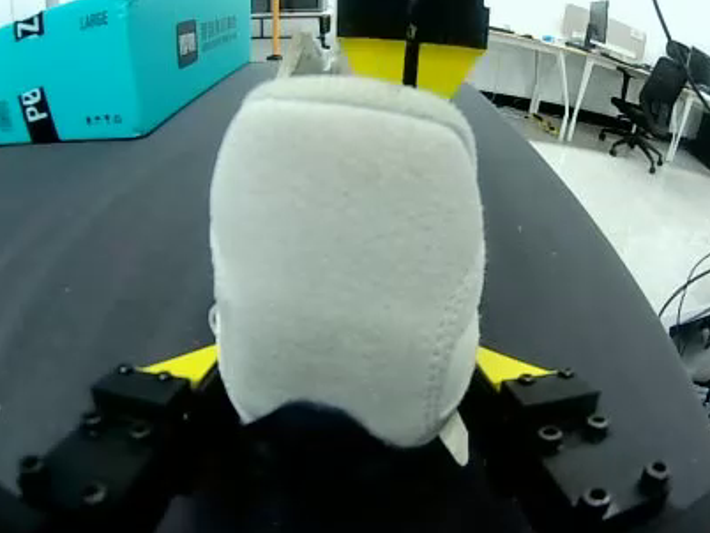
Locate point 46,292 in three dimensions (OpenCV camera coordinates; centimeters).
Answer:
(-17.5, 2.2, 15.9)

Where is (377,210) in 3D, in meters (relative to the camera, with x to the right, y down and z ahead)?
(0.003, -0.008, 0.054)

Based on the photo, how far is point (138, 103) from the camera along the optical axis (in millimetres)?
293

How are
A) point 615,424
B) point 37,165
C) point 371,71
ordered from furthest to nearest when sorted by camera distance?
point 37,165
point 615,424
point 371,71

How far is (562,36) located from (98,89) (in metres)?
3.454

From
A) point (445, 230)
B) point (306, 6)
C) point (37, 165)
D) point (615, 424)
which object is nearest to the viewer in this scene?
point (445, 230)

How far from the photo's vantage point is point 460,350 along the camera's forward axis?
0.067m

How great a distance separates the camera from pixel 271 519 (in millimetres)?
100

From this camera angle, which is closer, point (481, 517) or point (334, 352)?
point (334, 352)

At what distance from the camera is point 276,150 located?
0.171 feet

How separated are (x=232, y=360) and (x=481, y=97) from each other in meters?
0.551

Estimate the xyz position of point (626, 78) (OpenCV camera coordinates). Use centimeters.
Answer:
(224.2, -142.2, 213.4)

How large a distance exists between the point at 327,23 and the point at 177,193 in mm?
2617

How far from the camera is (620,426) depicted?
0.415 ft

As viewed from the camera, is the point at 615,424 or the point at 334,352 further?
the point at 615,424

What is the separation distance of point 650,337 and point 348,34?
0.220 m

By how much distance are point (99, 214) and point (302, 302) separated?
0.237m

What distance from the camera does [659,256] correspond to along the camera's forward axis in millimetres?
1402

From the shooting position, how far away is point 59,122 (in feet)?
0.967

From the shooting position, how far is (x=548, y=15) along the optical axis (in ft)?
7.587

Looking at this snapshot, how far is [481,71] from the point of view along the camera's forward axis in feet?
9.143

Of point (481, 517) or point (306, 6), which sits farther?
point (306, 6)

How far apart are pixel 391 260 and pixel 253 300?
0.024m
